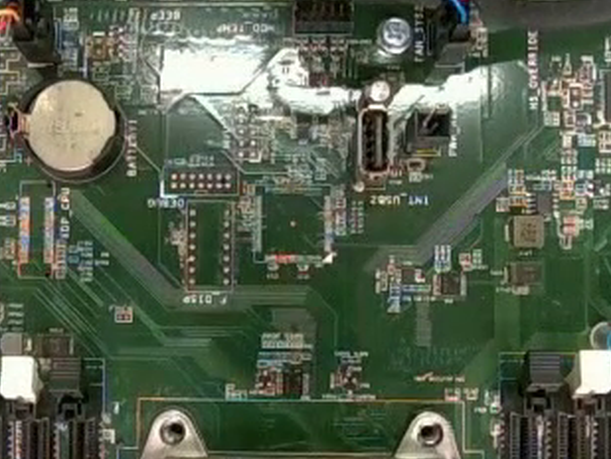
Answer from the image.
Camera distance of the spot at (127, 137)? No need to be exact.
18 centimetres
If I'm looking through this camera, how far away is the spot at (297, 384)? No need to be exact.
17 centimetres
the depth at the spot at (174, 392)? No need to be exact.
17 centimetres
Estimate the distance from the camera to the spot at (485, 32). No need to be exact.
18 centimetres
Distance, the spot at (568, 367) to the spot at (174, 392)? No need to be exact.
8 centimetres
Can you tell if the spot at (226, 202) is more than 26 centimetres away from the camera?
No
